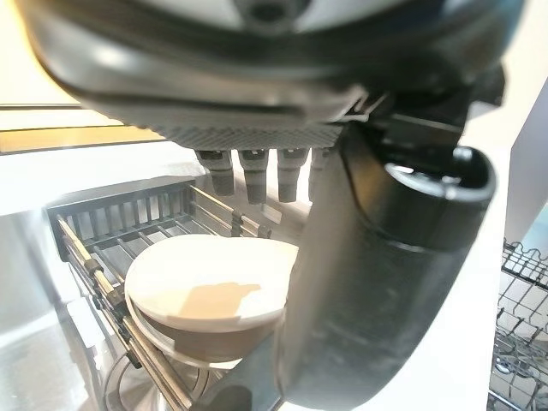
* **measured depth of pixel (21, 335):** 36.0 cm
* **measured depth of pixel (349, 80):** 5.3 cm
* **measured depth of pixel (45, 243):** 34.4 cm
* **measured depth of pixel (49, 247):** 34.9 cm
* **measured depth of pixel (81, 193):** 35.5 cm
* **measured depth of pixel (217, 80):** 5.3 cm
